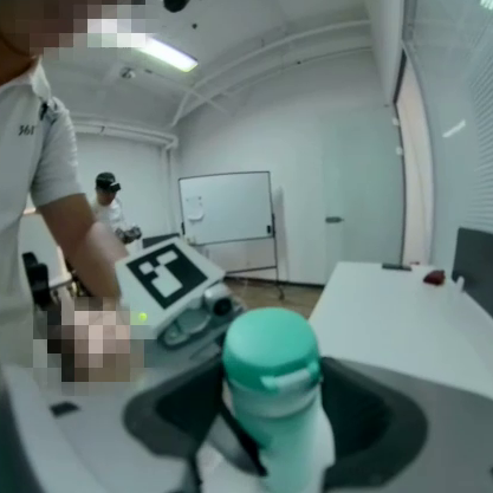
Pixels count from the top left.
Determine whether the teal lid at (x=270, y=345) or the whiteboard at (x=222, y=207) is closer to the camera. -> The teal lid.
How far is the teal lid at (x=270, y=345) located from the whiteboard at (x=222, y=207)? Roughly is fine. -> 2.5 m.
Do you know how wide the whiteboard at (x=222, y=207) is? Roughly is fine. -> 1.3 m.
